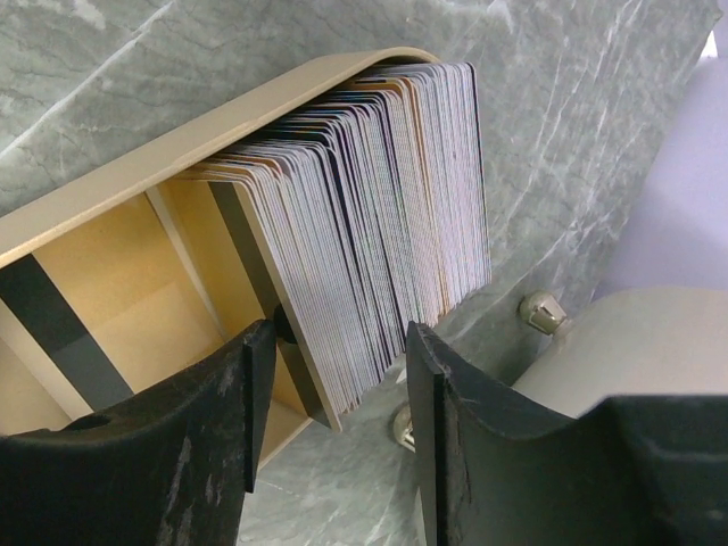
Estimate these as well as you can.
Prompt: how far away is the surface at (77, 190) from the camera in this shot
Response: About 129 mm.

Prompt: I need the actual distance from the surface at (122, 100) to the surface at (388, 170), not the on-screen one.
Response: Straight line: 83 mm.

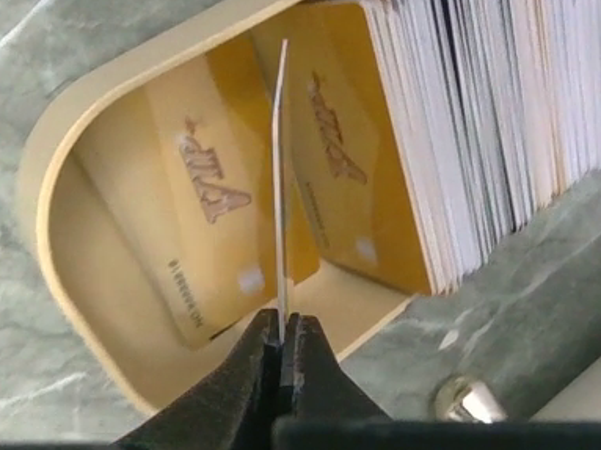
Prompt: how far away is the surface at (40, 362) from the camera in this shot
Response: About 201 mm.

Prompt: I need the actual distance from the surface at (3, 306) to the surface at (300, 83), not the on-screen one.
Response: Straight line: 105 mm.

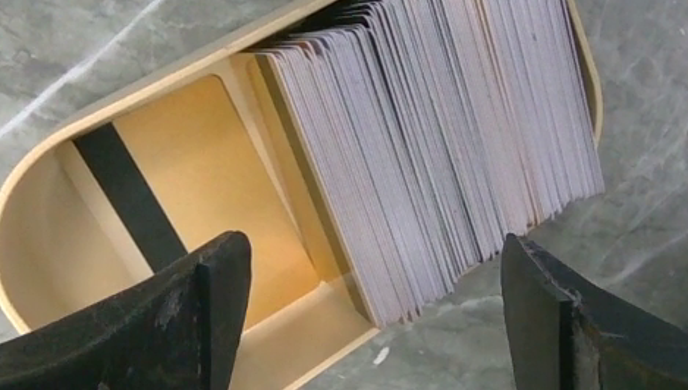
Prompt: how far away is the surface at (684, 37) from the camera in this shot
Response: About 274 mm.

Prompt: I need the actual distance from the surface at (0, 162) to the surface at (502, 32), not the on-screen one.
Response: Straight line: 155 mm.

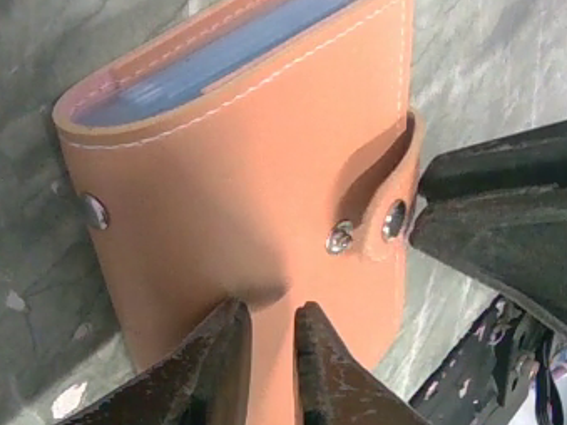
Prompt: how far away is the surface at (204, 315) from the camera in this shot
Response: About 141 mm.

Prompt: I need the actual distance from the surface at (320, 109) to the surface at (122, 392), not the on-screen one.
Response: Straight line: 66 mm.

